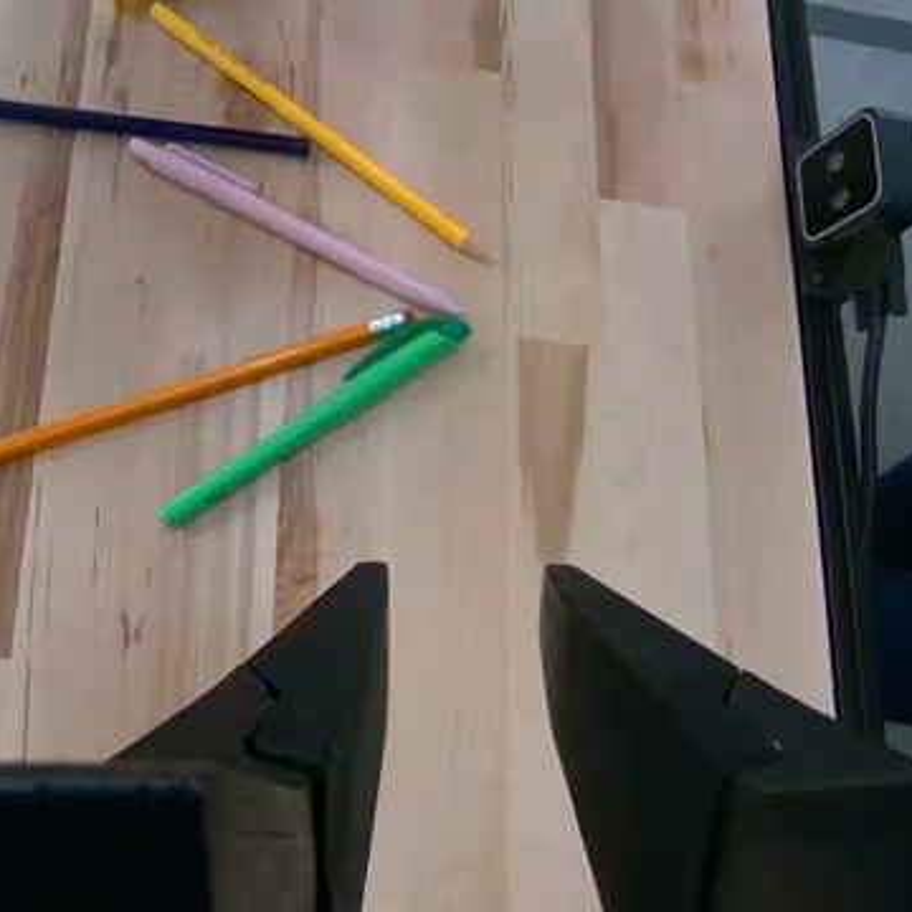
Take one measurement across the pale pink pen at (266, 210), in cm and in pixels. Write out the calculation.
Real size ≈ 15.0 cm
Edge pixels: (130, 140), (462, 310)
Size in pixels = √((462 - 130)² + (310 - 140)²) = 373 px
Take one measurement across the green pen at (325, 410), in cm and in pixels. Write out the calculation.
Real size ≈ 13.6 cm
Edge pixels: (167, 521), (455, 319)
Size in pixels = √((455 - 167)² + (521 - 319)²) = 352 px
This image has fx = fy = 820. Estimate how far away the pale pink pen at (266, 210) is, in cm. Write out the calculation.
Depth = focal length × real size / size in pixels = 820 × 15.0 / 373 = 33.0 cm
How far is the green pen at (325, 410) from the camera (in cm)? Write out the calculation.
Depth = focal length × real size / size in pixels = 820 × 13.6 / 352 = 31.7 cm
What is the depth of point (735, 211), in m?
0.382
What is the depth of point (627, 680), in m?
0.077
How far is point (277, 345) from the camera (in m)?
0.326
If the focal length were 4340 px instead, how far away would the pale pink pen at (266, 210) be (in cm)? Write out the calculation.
Depth = focal length × real size / size in pixels = 4340 × 15.0 / 373 = 174.5 cm
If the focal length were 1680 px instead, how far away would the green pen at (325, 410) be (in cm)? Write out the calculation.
Depth = focal length × real size / size in pixels = 1680 × 13.6 / 352 = 64.9 cm
